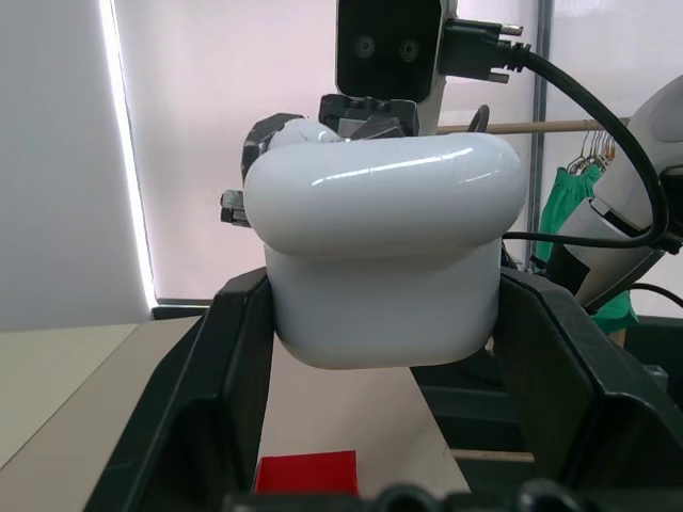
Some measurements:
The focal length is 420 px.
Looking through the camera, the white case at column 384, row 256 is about 8.3 centimetres away.
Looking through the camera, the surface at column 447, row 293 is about 8.7 centimetres away.
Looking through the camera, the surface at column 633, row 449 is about 6.2 centimetres away.
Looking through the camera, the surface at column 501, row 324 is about 9.3 centimetres away.
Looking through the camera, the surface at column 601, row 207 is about 30.2 centimetres away.
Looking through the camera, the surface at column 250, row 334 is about 7.5 centimetres away.
